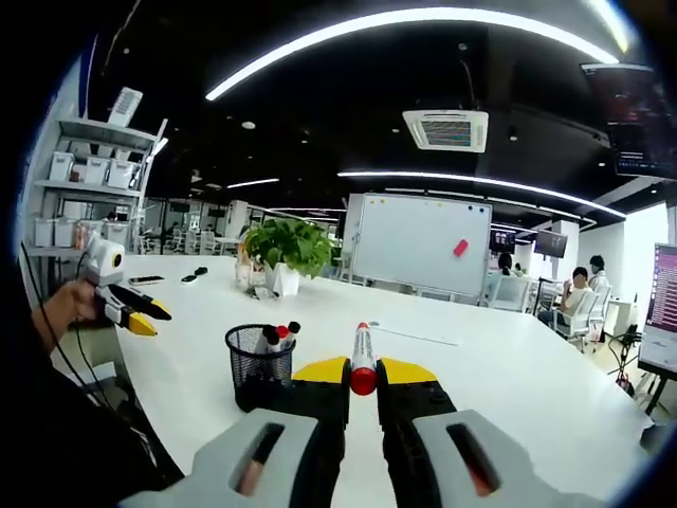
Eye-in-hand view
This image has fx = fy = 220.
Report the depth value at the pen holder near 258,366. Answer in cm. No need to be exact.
20 centimeters

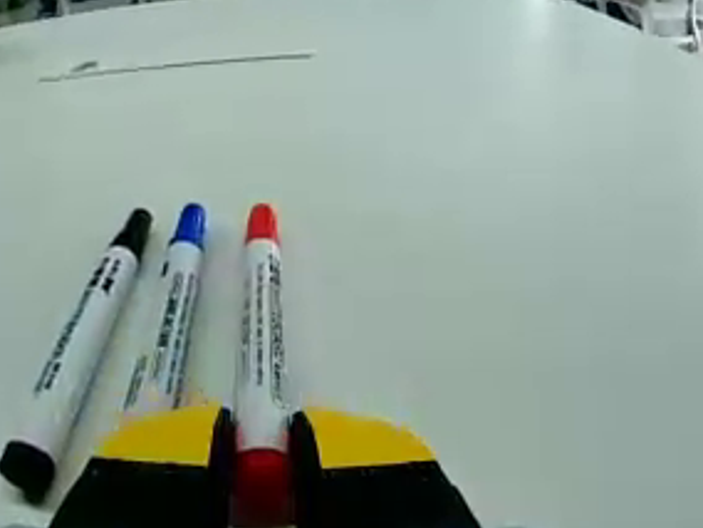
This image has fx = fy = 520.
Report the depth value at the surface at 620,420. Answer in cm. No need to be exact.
13 centimeters

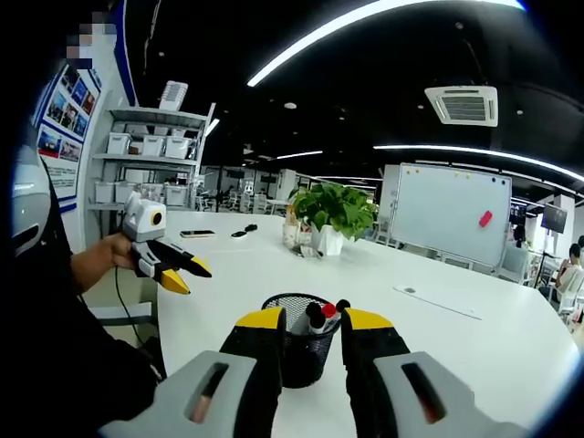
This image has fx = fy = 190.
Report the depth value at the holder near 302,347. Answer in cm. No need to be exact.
16 centimeters

